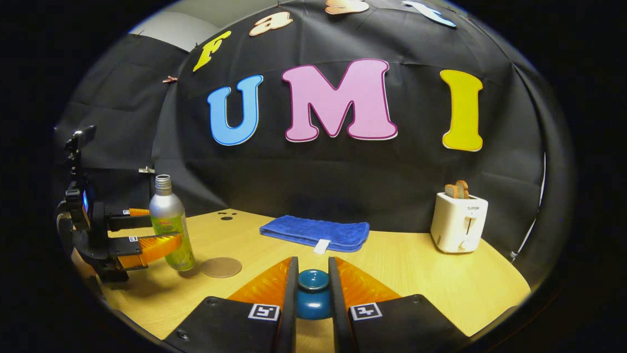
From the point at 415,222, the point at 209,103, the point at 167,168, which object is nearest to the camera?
the point at 415,222

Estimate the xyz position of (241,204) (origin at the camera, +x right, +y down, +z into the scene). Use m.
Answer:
(-0.353, 0.151, 0.803)

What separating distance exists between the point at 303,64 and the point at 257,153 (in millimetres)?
445

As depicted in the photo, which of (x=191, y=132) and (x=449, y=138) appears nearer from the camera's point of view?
(x=449, y=138)

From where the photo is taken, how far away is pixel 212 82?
2.449 feet

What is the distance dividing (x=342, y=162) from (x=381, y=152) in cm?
13.3

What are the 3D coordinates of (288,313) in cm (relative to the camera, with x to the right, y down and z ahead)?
(-1.2, 7.4, 6.0)

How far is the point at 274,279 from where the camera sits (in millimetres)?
99

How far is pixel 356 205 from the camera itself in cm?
58.7

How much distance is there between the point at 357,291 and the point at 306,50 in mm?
793

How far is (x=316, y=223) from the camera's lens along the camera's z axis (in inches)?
24.83

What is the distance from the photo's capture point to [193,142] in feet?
2.793

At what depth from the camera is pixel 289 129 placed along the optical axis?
61.8 cm

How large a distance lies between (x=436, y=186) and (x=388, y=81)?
40.6 cm

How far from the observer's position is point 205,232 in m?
0.556

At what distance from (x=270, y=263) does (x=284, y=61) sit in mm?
808

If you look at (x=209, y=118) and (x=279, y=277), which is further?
(x=209, y=118)

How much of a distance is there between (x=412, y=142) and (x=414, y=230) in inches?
13.28

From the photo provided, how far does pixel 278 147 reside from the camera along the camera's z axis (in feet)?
2.131

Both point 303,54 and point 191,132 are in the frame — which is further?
point 191,132

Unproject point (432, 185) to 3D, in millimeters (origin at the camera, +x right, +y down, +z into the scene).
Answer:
(379, 30, 469)

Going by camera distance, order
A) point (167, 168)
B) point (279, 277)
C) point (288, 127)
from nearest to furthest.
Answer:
point (279, 277) < point (288, 127) < point (167, 168)

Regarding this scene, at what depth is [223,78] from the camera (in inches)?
27.99
